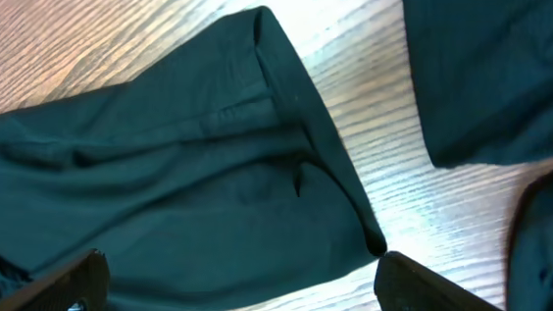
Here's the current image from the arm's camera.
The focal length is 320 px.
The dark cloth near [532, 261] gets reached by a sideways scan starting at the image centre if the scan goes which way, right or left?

Right.

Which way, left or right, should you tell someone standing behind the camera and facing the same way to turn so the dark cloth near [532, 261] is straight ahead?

Right.

